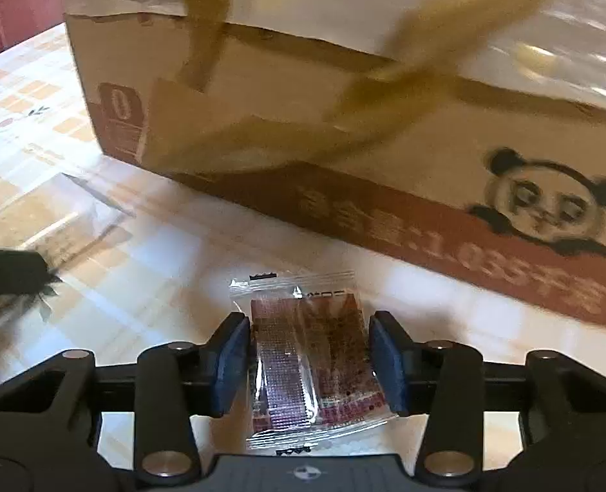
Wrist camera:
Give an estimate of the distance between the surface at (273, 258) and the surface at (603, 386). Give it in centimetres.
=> Roughly 14.8 cm in a straight line.
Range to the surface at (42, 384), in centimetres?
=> Roughly 7.9 cm.
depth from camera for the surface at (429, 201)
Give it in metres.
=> Somewhere near 0.168 m.
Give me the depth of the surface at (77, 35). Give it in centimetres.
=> 21.0 cm or so.
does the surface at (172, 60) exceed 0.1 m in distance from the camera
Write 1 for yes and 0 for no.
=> 1
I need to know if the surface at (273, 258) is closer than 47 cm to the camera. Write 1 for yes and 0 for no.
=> 1
